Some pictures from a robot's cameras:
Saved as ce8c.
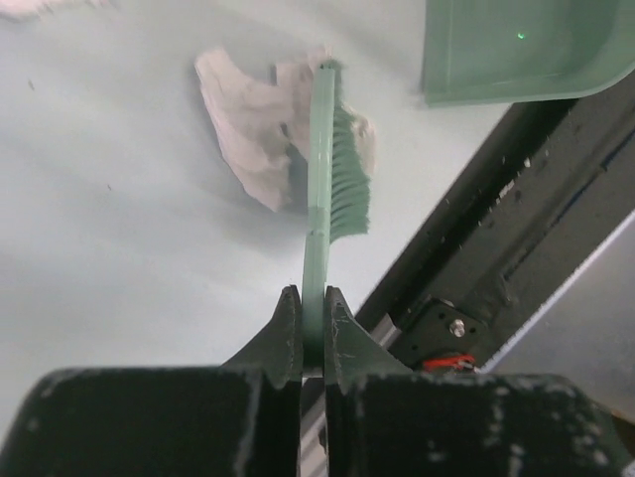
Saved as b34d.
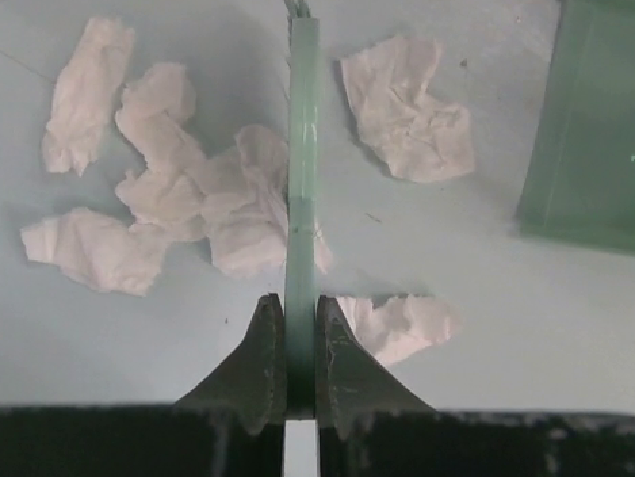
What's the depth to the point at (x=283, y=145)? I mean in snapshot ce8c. The depth is 26.6 centimetres.
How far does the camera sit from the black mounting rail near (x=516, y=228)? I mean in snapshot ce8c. Looks like 32.5 centimetres.
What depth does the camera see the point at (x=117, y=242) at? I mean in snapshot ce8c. I'd estimate 27.9 centimetres.
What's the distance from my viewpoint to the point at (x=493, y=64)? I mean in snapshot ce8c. 26.4 centimetres from the camera.
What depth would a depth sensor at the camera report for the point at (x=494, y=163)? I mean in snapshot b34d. Approximately 32.3 centimetres.
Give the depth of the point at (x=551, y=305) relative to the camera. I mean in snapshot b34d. Approximately 34.6 centimetres.
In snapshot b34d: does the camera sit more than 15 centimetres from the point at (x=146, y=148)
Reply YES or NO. YES
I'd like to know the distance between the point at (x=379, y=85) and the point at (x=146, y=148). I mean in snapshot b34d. That's roughly 14.5 centimetres.
